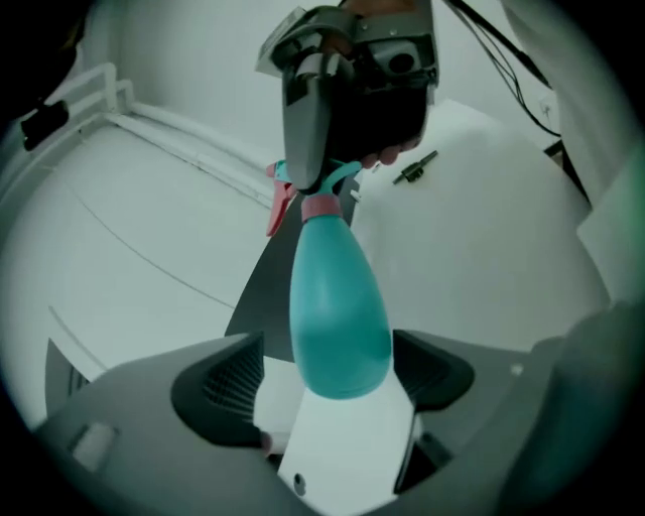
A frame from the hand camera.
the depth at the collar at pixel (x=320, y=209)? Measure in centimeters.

Approximately 9.6 centimeters.

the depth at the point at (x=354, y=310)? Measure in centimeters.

Approximately 7.6 centimeters.

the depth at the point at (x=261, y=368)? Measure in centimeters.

Approximately 7.5 centimeters.

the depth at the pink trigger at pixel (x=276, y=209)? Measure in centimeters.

Approximately 12.8 centimeters.

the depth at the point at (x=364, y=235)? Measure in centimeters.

Approximately 48.0 centimeters.

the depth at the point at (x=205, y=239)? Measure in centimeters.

Approximately 53.3 centimeters.

